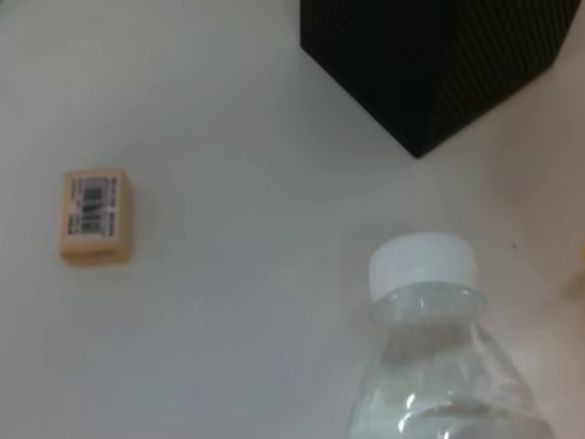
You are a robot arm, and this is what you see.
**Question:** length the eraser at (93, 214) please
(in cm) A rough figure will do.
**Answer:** Approximately 3 centimetres

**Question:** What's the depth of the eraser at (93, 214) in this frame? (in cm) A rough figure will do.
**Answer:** Approximately 25 centimetres

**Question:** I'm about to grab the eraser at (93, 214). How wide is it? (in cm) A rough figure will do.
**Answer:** Approximately 2 centimetres

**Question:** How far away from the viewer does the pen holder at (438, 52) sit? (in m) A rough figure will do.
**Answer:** Approximately 0.23 metres

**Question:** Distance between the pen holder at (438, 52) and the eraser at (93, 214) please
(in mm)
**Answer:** Approximately 124 millimetres

